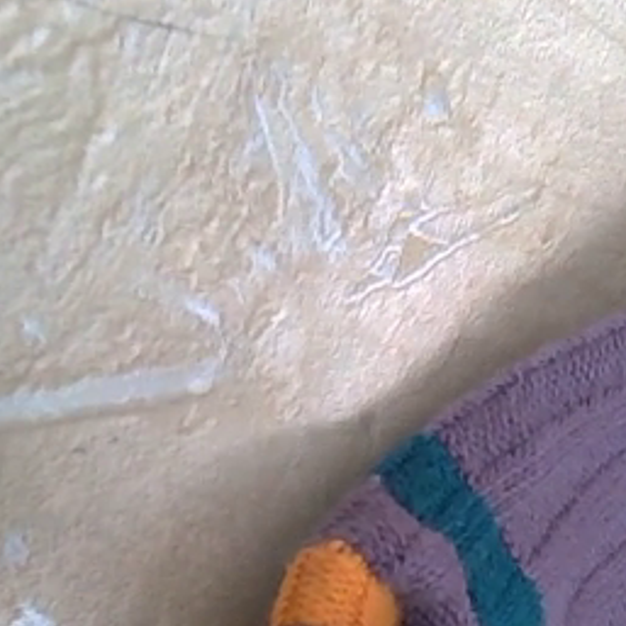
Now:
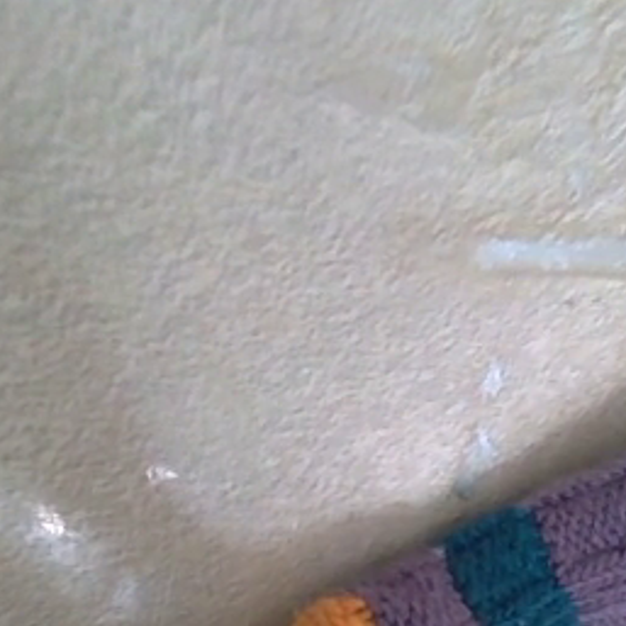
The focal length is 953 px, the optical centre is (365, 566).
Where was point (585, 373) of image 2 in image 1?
[133, 516]
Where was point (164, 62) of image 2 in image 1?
out of view
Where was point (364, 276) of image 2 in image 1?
out of view
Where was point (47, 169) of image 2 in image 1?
out of view
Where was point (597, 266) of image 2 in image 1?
[99, 407]
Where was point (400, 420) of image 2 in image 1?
out of view
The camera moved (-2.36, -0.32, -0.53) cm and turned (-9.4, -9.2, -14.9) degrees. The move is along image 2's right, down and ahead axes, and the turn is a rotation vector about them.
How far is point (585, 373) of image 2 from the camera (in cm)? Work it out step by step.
In image 1: (133, 516)
Lens distortion: small
Without the rotation = (133, 516) rotated by (9.4, 9.2, 14.9) degrees = (326, 322)
Disparity in x = 326 - 585 = -259 px
Pixels from centre = 326 - 365 = -39 px
Depth = (focal length × move right - pixels from centre × move ahead) / disparity = (953 × (-2.36) - (-39) × (-0.53)) / (-259) = (-2249.08 - 20.67) / (-259) = -2269.75 / (-259) = 8.8 cm
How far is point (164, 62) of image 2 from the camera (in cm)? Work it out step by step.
In image 1: out of view, so can't triangulate
Depth by eye ≈ 5.6 cm
